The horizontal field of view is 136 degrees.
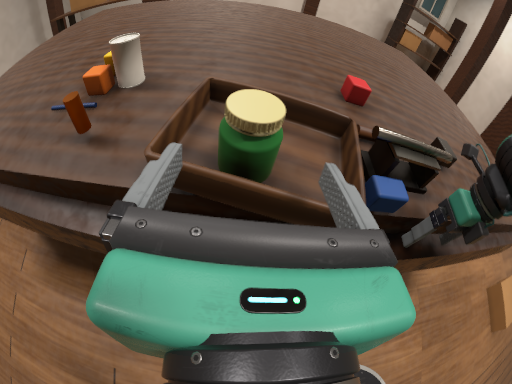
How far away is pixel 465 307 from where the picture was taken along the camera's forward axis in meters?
0.920

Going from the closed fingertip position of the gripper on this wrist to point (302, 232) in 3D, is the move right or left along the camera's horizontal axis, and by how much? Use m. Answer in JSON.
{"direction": "right", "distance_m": 0.019}

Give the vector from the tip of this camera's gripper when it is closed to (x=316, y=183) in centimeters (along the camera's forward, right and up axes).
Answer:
(10.1, 7.8, -1.1)

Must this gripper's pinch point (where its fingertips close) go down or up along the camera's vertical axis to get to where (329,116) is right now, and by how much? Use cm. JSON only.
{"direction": "up", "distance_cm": 9.2}

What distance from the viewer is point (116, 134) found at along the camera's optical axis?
0.269 m

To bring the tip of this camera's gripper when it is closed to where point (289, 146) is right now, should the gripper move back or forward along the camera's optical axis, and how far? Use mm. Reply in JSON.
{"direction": "forward", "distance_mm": 129}

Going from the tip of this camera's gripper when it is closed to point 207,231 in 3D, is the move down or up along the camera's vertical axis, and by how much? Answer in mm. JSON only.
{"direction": "down", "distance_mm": 36}

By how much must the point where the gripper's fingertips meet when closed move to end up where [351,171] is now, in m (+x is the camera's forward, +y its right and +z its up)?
(0.089, 0.122, 0.004)

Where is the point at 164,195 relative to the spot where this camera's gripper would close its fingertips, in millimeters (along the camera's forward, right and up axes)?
(-39, -55, -24)

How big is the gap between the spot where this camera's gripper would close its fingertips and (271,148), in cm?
4.3

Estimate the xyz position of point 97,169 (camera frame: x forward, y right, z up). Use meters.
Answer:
(0.232, -0.211, 0.030)

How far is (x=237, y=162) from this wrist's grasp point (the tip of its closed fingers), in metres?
0.049

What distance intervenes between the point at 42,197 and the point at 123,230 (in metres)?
0.378

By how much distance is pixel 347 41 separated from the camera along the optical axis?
828 mm

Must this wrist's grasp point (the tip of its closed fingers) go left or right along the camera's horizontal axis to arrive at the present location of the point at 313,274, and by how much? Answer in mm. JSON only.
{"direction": "right", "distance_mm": 20}

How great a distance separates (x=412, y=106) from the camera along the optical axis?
20.65 inches

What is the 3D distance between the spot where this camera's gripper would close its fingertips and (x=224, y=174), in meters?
0.044

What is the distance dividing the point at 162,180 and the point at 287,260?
0.085 meters

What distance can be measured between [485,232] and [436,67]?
666.4 cm

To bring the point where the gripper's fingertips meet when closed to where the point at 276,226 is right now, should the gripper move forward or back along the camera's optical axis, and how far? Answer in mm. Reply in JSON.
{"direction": "back", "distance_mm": 83}
